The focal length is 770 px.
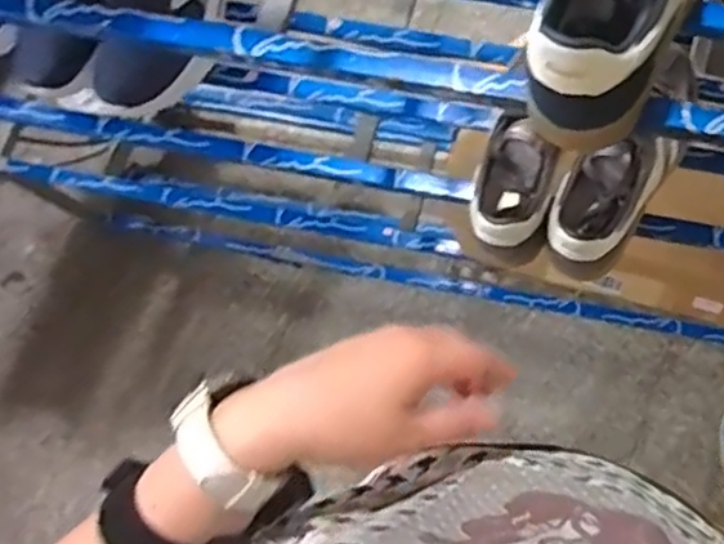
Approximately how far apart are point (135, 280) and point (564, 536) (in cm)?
125.1

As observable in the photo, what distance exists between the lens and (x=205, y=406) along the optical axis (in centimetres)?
39.3

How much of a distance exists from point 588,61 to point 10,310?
1.408 metres

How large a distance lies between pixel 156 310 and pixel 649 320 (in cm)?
87.4

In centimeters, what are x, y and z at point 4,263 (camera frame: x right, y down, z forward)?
(-63.0, -2.6, 164.3)

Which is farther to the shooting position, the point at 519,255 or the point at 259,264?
the point at 259,264

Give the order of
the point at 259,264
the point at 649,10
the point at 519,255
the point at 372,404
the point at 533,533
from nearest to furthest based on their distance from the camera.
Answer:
the point at 533,533 → the point at 372,404 → the point at 649,10 → the point at 519,255 → the point at 259,264

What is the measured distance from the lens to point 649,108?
19.05 inches

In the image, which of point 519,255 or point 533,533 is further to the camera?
point 519,255

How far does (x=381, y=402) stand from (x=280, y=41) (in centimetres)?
30.9

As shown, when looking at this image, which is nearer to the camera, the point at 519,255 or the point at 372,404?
the point at 372,404

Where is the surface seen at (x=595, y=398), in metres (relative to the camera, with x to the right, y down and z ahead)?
(0.412, 0.223, 1.316)

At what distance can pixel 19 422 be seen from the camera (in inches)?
60.68

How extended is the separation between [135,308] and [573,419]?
798mm

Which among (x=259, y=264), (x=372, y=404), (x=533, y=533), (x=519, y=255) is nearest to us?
(x=533, y=533)

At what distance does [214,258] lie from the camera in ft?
4.869

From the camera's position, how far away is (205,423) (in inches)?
15.27

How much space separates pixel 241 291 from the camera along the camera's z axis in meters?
1.494

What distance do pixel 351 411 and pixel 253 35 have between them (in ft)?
1.060

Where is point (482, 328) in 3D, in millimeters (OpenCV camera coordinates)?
(218, 97, 1358)

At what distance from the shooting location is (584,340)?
1.315 metres

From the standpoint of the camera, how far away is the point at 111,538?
0.403m

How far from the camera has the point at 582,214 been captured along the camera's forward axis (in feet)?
2.258
